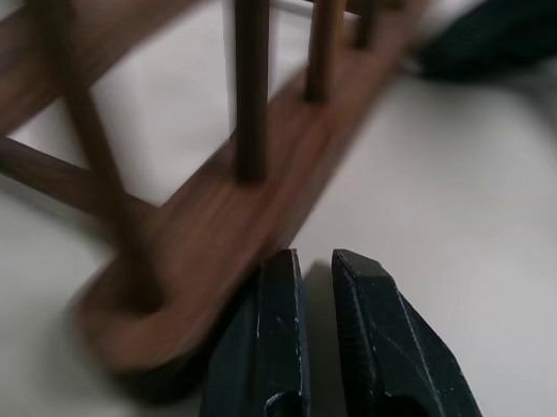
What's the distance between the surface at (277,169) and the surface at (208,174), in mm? Roughly 17 millimeters
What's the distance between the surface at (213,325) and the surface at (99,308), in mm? Roughly 21 millimeters
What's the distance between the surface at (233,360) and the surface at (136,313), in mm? Roughly 22 millimeters
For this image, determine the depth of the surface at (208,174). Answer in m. Roughly 0.103 meters
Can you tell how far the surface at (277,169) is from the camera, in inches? Roughly 4.2 inches
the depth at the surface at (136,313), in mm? Roughly 75 millimeters
